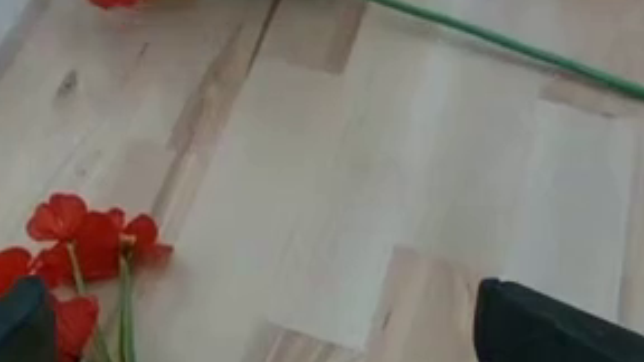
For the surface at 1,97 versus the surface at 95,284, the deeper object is the surface at 1,97.
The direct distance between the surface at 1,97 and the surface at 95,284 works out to 12 cm.
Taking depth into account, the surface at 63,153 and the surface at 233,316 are 11 cm apart.
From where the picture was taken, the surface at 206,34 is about 36 cm away.
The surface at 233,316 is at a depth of 29 cm.
